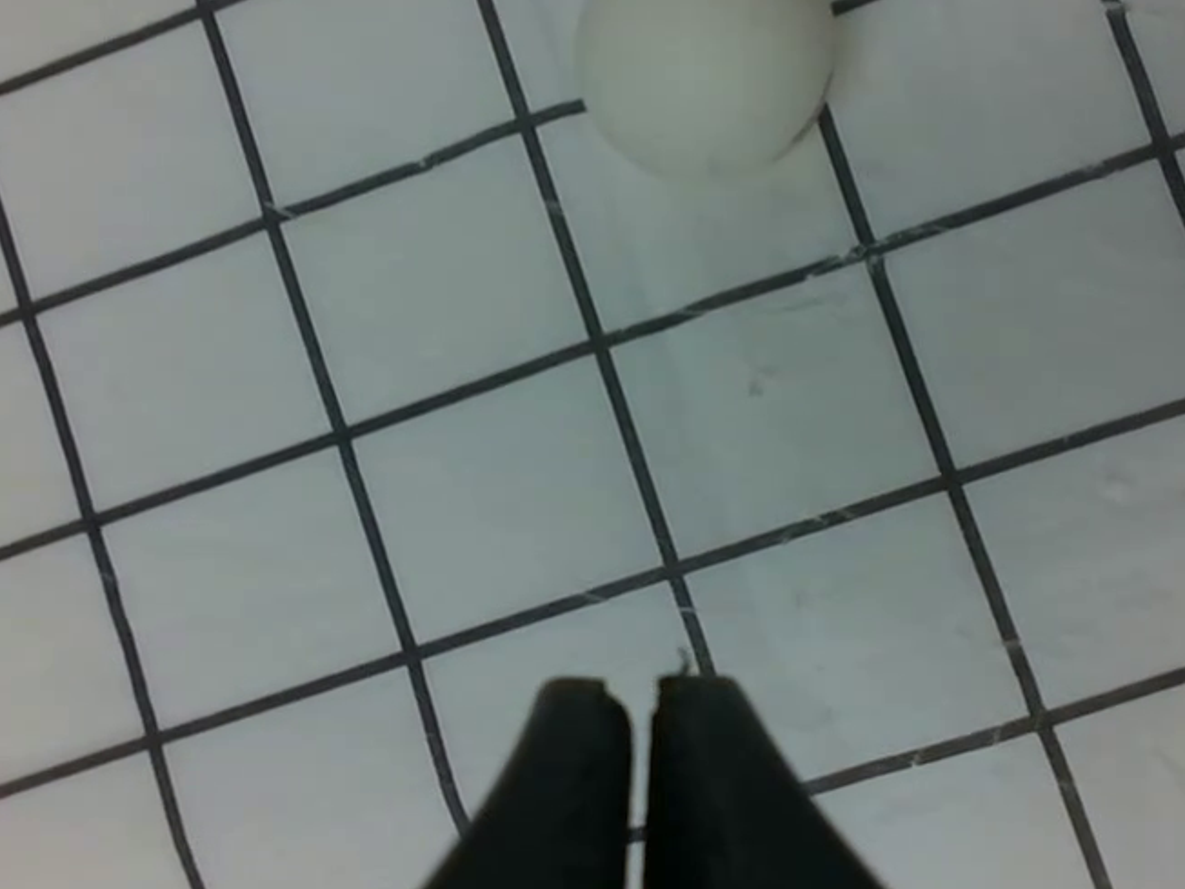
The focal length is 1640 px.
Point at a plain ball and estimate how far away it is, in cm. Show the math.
Pixel: (709, 19)
Opposite edges: (577, 46), (833, 46)
Apparent size = 833 - 577 = 256 px
Physical size: about 4.1 cm
Distance = focal length * physical size / apparent size = 1640 * 4.1 / 256 = 26.3 cm
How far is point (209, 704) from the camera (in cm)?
28.0
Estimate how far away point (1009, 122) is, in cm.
26.3
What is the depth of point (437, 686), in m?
0.274
